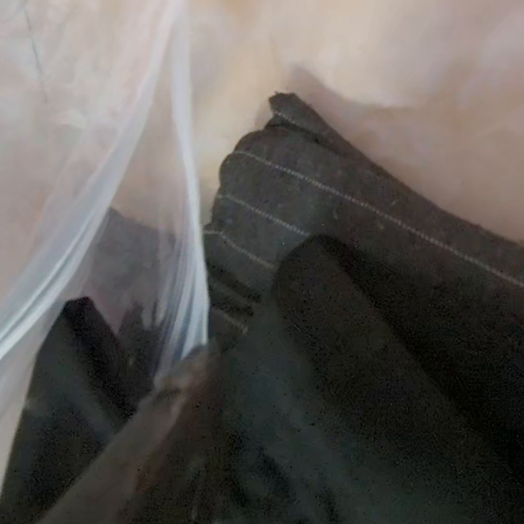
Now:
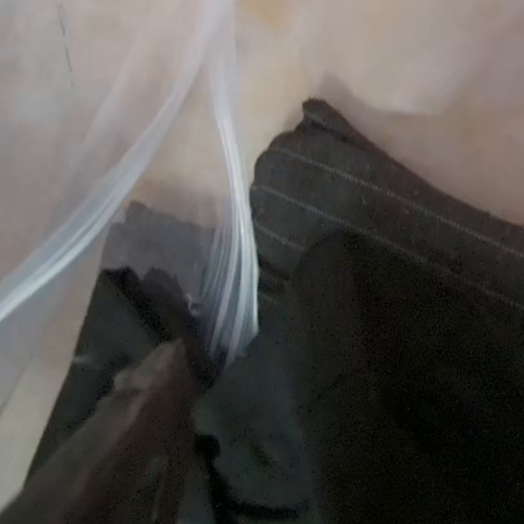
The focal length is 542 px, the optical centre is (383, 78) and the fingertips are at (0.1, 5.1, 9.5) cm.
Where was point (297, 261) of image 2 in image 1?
[270, 280]
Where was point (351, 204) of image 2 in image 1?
[321, 217]
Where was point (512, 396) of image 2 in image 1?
[507, 448]
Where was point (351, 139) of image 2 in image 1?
[324, 138]
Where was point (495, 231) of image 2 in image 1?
[485, 250]
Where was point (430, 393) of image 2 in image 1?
[428, 429]
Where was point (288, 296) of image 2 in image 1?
[259, 318]
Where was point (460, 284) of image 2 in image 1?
[448, 312]
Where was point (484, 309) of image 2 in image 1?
[476, 343]
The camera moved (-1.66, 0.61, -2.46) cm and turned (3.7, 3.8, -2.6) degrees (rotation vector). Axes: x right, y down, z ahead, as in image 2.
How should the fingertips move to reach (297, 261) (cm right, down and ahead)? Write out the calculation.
In image 1: (270, 280)
Lens distortion: small
Corrected for the turn = (270, 280) rotated by (-3.7, -3.8, 2.6) degrees = (218, 318)
Disparity in x = 218 - 297 = -79 px
Pixels from centre = 218 - 383 = -165 px
Depth = (focal length · move right - pixels from centre · move ahead) / disparity = (542 · (-1.66) - (-165) · (-2.46)) / (-79) = (-899.72 - 405.9) / (-79) = -1305.62 / (-79) = 16.5 cm
Right of the camera ≈ -2.6 cm
Down from the camera ≈ 5.2 cm
From the fingertips = (right, down, depth) - fingertips = (-2.6, 5.2, 16.5) - (0.1, 5.1, 9.5) = (-2.7, 0.1, 7.0) cm
Is that point where the fingertips would close? no
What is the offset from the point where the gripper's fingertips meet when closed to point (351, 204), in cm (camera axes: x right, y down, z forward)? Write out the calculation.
In image 1: (321, 217)
Lens distortion: small
Corrected for the turn = (321, 217) rotated by (-3.7, -3.8, 2.6) degrees = (275, 253)
Disparity in x = 275 - 351 = -76 px
Pixels from centre = 275 - 383 = -108 px
Depth = (focal length · move right - pixels from centre · move ahead) / disparity = (542 · (-1.66) - (-108) · (-2.46)) / (-76) = (-899.72 - 265.68) / (-76) = -1165.4 / (-76) = 15.3 cm
Right of the camera ≈ -0.9 cm
Down from the camera ≈ 3.3 cm
From the fingertips = (right, down, depth) - fingertips = (-0.9, 3.3, 15.3) - (0.1, 5.1, 9.5) = (-1.0, -1.8, 5.8) cm
Is that point where the fingertips would close? no
